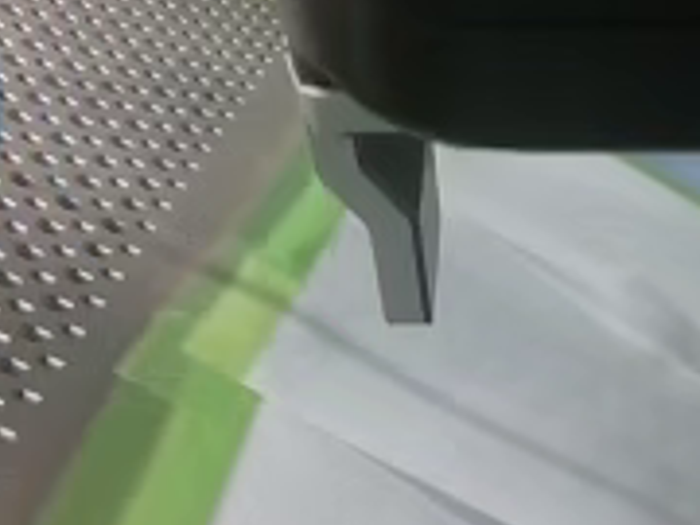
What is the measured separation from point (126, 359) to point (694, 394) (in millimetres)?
358

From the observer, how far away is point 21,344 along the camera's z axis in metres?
0.447

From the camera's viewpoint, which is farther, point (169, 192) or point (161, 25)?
point (161, 25)

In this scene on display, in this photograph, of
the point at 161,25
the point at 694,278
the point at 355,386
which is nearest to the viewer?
the point at 355,386

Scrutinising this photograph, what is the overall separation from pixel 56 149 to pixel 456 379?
0.206 metres

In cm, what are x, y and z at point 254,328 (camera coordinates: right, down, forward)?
(-3.9, 2.8, 51.2)

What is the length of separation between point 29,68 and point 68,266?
137 mm

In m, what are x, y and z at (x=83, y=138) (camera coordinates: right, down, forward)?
(-0.118, -0.056, 0.560)

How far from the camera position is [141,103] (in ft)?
1.980

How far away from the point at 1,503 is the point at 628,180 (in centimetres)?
55.0

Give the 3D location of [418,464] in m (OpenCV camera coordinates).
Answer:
(0.028, 0.084, 0.495)

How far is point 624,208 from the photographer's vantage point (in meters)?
0.800

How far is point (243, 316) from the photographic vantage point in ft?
1.686

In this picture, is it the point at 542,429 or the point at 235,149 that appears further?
the point at 235,149

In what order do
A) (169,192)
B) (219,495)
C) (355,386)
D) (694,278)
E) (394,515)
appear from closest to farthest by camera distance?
(219,495) → (394,515) → (355,386) → (169,192) → (694,278)

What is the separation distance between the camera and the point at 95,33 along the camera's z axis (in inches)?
25.04

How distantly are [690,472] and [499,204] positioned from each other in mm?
203

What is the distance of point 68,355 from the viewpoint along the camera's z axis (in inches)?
17.84

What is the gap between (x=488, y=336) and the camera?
1.979ft

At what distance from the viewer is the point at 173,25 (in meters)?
0.680

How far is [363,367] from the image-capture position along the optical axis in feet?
1.734

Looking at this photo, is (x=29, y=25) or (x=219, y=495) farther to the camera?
(x=29, y=25)

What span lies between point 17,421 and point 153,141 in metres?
0.197
